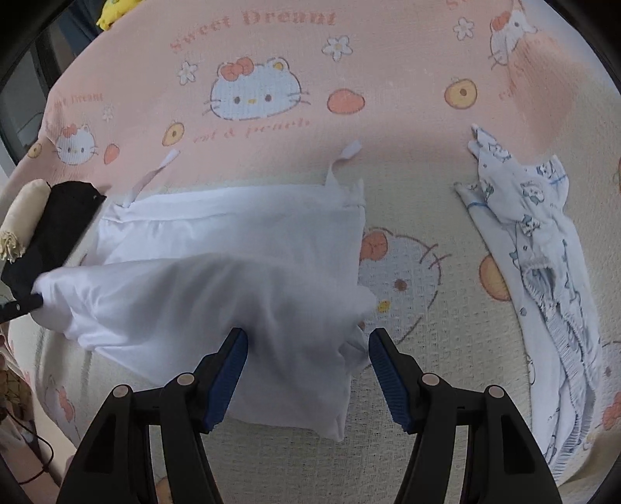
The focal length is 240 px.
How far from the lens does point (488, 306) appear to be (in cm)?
16.0

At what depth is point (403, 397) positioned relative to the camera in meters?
0.069

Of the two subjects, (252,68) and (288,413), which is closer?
(288,413)

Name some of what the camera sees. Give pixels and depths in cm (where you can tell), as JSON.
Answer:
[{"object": "printed garment", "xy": [543, 264]}, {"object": "bed cover", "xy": [408, 163], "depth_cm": 26.3}]

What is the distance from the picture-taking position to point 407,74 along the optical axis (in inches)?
13.12

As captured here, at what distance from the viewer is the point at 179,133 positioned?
39.3 centimetres

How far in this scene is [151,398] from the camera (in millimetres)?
61

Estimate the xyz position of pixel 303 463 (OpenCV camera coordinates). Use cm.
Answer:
(-0.5, 13.3, 11.9)

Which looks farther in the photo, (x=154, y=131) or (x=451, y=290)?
(x=154, y=131)

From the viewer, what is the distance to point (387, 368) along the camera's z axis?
0.088 m

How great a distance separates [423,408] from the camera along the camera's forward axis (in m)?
0.062

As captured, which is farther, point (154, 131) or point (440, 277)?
point (154, 131)

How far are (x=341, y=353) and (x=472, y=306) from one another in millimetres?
124

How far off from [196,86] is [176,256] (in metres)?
0.413

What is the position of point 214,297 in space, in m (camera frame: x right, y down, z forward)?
(-0.054, 0.019, 0.126)

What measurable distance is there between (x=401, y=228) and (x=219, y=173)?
0.244 m

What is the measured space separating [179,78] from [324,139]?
38.5 centimetres

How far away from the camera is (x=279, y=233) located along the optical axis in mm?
219
